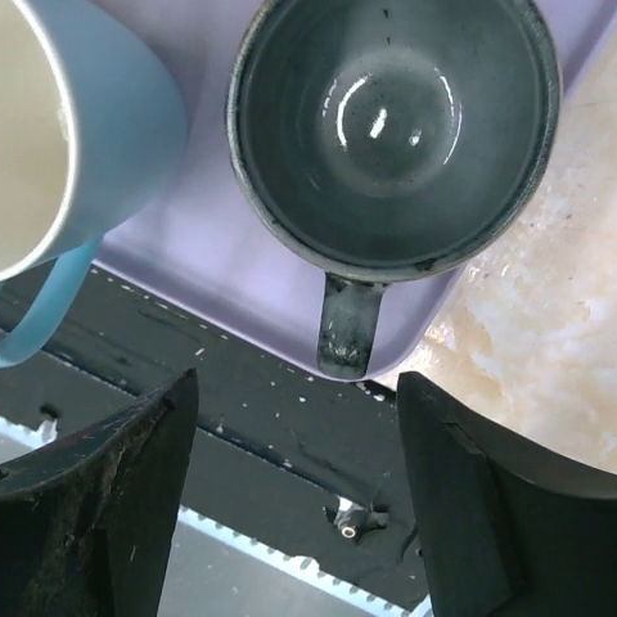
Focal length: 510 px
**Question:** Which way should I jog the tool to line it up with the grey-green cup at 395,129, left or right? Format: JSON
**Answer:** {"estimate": "right"}

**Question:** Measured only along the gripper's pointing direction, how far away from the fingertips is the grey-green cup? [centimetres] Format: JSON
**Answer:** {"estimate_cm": 9.7}

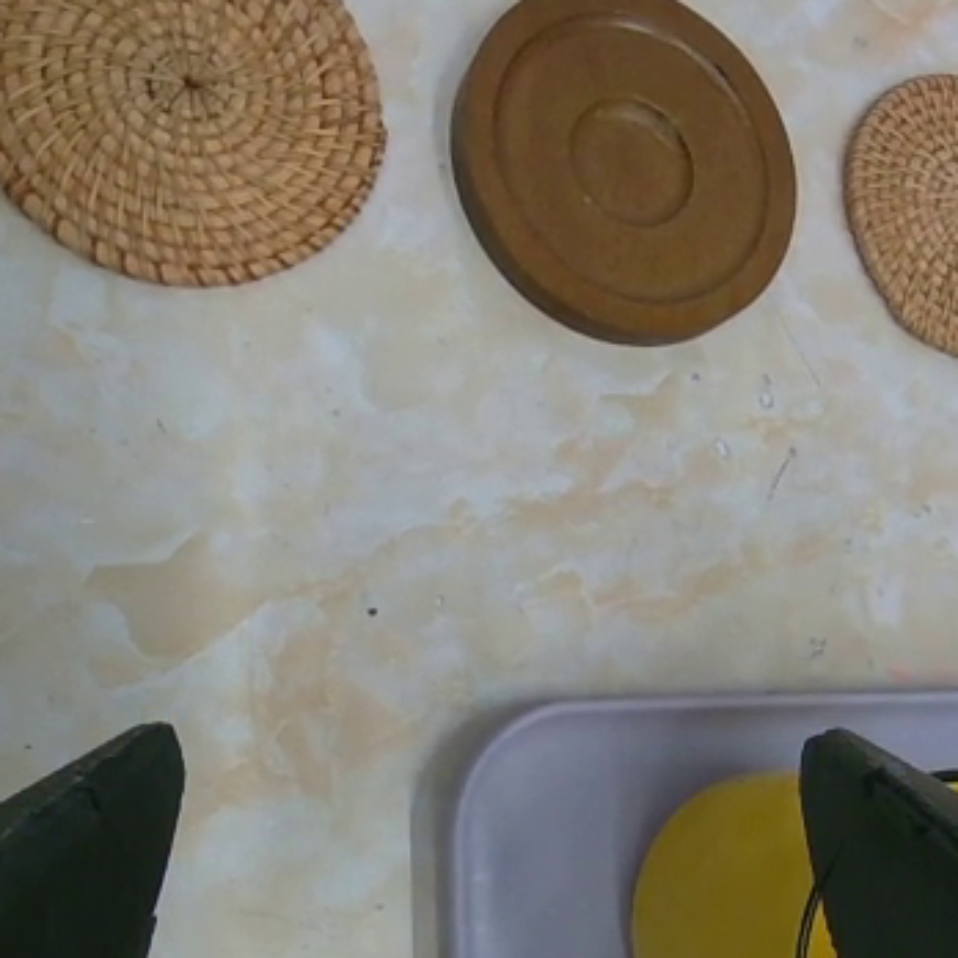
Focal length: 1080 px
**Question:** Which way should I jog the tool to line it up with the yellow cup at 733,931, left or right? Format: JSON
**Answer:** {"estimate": "right"}

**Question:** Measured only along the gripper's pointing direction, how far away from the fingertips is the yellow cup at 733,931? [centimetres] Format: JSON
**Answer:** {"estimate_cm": 2.2}

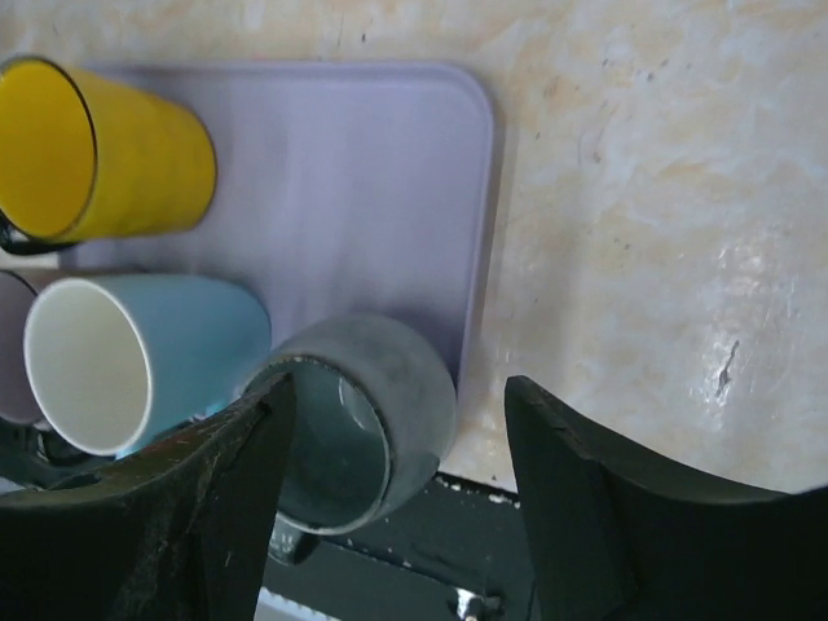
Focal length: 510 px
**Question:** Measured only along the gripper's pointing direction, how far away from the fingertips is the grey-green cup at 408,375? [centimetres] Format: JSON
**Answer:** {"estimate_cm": 4.1}

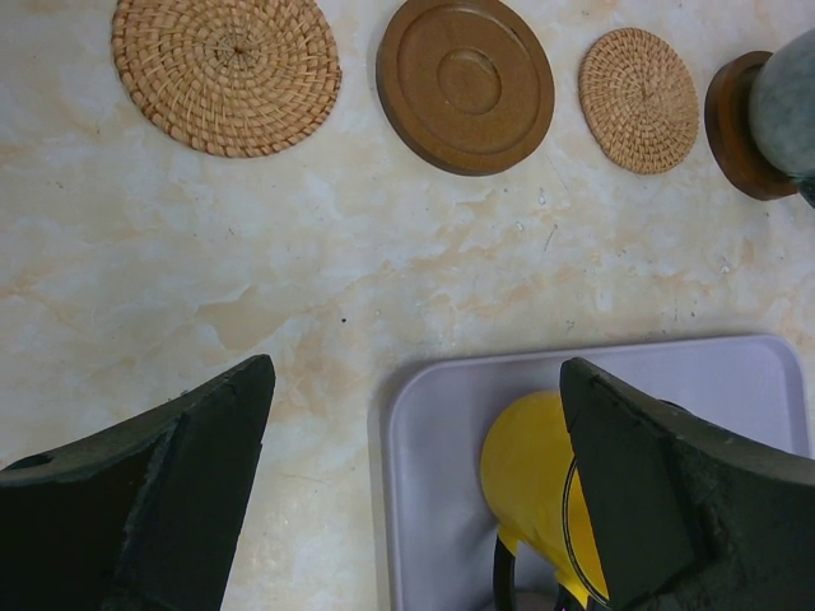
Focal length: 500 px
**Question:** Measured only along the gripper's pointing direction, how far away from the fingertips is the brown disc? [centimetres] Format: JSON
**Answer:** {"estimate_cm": 20.2}

